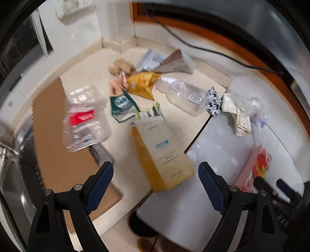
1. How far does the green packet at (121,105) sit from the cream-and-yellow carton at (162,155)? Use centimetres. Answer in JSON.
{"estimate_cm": 11.8}
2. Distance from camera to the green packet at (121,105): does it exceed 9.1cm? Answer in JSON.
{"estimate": true}
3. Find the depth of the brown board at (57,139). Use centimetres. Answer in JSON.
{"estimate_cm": 21.0}
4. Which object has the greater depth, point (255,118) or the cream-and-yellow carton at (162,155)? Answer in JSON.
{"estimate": "point (255,118)"}
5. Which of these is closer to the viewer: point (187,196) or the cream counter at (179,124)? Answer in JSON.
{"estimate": "point (187,196)"}
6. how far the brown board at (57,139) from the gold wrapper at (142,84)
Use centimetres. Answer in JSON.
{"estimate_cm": 23.1}
